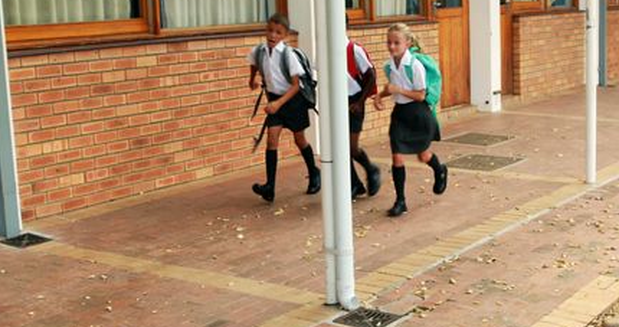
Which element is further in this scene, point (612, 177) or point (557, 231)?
point (612, 177)

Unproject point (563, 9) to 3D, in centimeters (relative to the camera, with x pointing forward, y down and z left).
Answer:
(1715, -256, -422)

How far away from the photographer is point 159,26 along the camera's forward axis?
31.2 ft

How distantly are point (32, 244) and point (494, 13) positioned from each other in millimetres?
8530

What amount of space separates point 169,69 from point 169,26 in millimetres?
565

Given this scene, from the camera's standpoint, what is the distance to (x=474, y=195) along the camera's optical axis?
887cm

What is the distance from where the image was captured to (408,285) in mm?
6254

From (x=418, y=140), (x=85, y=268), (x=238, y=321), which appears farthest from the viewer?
(x=418, y=140)

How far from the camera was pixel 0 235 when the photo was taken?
7771mm

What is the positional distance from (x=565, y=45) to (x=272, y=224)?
10125 mm

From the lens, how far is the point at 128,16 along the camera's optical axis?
372 inches

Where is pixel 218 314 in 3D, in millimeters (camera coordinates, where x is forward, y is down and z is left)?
(5848, 844, 509)

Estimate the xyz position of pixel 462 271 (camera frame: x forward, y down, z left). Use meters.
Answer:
(6.52, 0.68, -0.96)

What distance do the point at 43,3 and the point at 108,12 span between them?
69 cm

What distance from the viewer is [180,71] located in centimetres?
956

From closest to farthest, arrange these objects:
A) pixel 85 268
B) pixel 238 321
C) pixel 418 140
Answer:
pixel 238 321 < pixel 85 268 < pixel 418 140

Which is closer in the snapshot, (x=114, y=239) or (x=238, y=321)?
(x=238, y=321)

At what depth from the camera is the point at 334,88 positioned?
221 inches

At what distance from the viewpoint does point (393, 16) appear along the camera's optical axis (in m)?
13.0

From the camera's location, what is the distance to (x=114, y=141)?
29.4 ft

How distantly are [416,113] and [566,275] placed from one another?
2.31m

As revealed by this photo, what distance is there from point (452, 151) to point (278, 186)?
2573 mm

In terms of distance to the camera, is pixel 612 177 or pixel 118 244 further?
pixel 612 177
